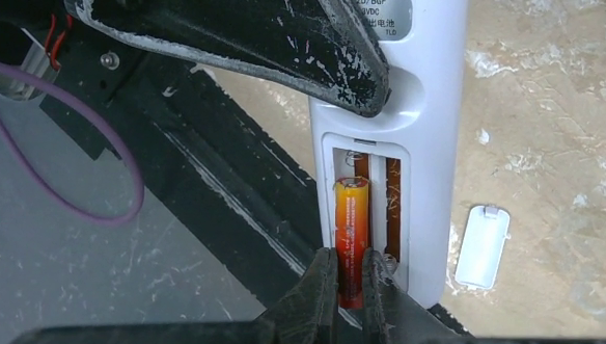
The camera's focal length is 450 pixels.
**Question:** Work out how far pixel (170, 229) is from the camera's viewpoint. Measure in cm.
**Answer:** Roughly 38.9 centimeters from the viewpoint.

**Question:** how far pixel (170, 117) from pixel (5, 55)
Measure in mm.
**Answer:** Just about 157 millimeters.

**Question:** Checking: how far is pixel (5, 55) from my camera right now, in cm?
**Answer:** Approximately 40.5 centimeters.

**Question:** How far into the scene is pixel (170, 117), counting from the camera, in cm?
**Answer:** 36.8 centimeters or so.

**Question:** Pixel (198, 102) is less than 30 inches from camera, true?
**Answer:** Yes.

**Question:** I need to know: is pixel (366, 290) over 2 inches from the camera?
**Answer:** Yes.

